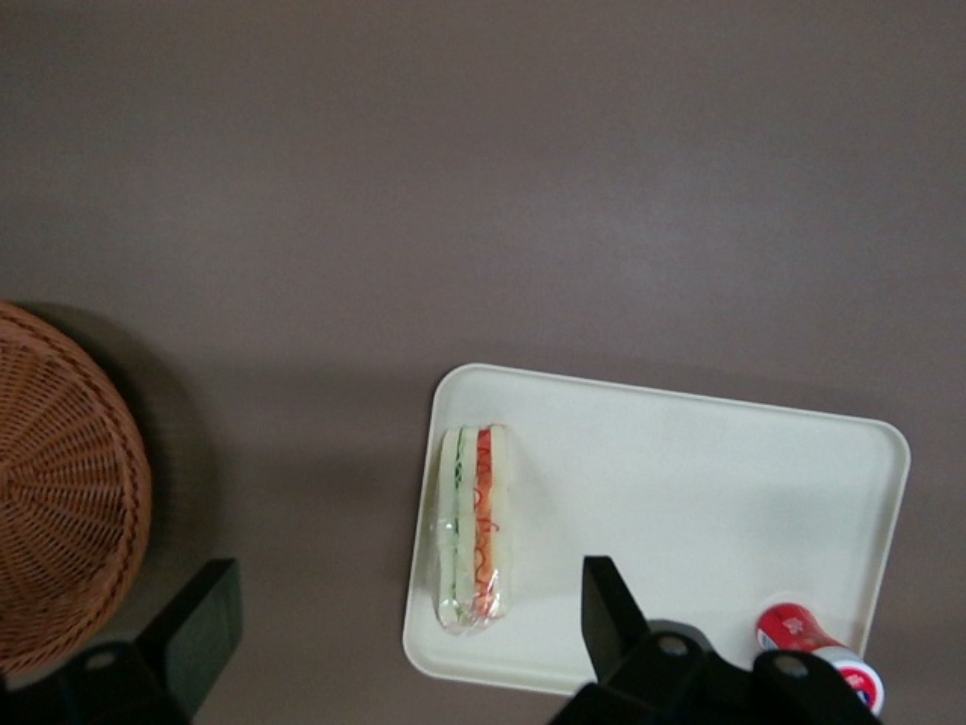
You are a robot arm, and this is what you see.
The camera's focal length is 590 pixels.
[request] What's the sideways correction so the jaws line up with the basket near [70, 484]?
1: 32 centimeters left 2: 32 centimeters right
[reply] 1
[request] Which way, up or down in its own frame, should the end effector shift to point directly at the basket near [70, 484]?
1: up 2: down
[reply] 2
